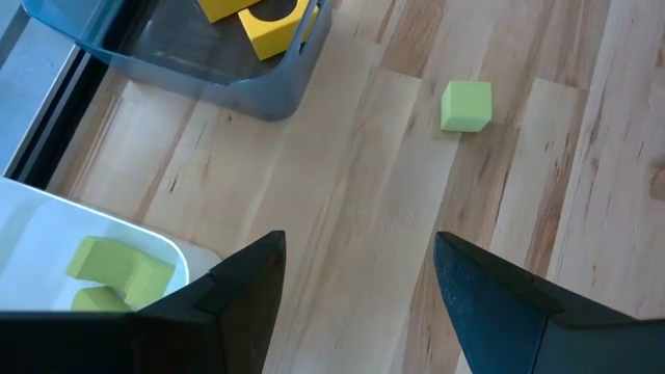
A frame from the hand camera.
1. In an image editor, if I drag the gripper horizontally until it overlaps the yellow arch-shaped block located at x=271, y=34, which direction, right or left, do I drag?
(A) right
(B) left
(B) left
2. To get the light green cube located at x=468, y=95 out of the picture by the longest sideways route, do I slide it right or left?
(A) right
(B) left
(B) left
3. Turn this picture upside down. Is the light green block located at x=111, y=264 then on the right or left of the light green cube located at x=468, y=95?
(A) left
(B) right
(B) right
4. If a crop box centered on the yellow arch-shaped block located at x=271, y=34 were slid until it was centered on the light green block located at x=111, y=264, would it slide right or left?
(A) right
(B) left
(B) left
